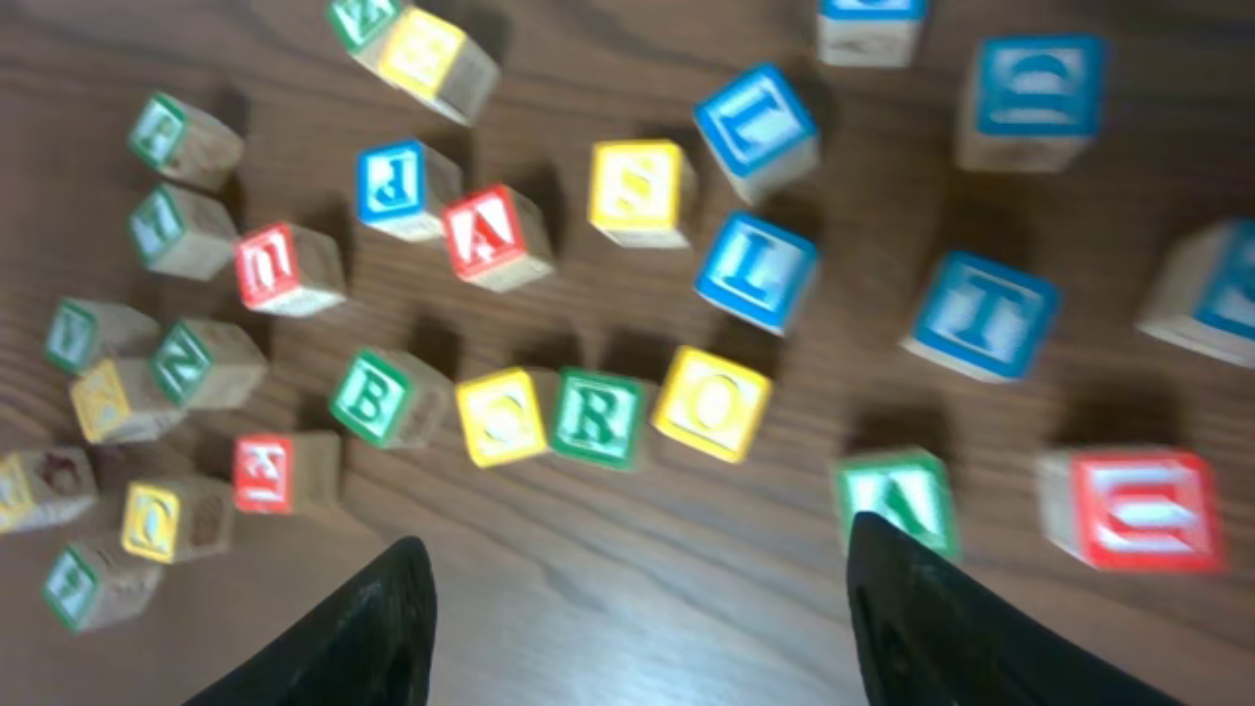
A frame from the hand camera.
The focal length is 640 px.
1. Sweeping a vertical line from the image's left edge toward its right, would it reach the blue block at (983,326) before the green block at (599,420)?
no
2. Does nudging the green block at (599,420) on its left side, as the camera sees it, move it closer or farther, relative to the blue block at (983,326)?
closer
